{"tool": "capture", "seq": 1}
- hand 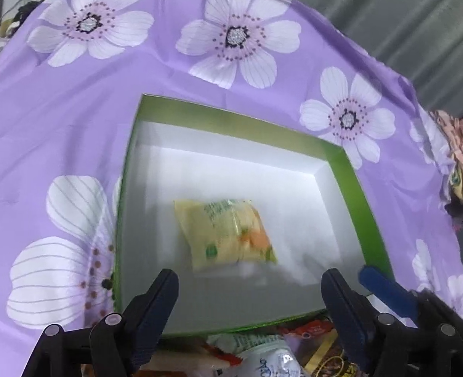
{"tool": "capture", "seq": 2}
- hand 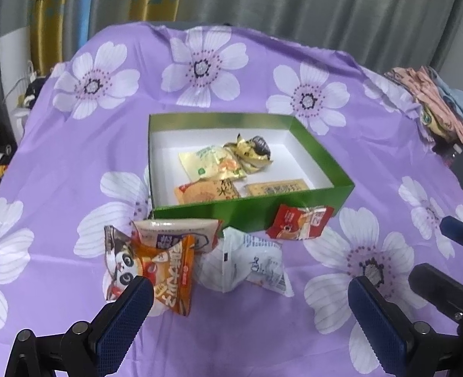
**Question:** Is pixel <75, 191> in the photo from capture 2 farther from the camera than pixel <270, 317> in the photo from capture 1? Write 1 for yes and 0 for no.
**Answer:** 1

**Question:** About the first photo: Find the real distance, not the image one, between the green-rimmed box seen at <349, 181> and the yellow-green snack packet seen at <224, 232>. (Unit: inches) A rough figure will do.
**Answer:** 8 in

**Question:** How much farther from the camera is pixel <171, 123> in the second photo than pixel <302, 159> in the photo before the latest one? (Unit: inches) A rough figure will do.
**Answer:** 2 in

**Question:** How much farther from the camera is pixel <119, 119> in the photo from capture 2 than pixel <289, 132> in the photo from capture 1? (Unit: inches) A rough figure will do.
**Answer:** 7 in

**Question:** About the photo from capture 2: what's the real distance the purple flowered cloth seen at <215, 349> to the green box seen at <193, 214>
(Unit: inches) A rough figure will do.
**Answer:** 5 in

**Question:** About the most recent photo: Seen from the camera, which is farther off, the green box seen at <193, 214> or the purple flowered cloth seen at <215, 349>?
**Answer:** the green box

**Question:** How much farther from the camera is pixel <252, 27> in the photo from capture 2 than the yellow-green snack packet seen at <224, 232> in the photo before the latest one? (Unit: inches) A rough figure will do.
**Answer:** 25 in

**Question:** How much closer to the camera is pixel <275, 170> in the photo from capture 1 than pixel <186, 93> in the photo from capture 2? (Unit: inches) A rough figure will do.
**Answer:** 10 in

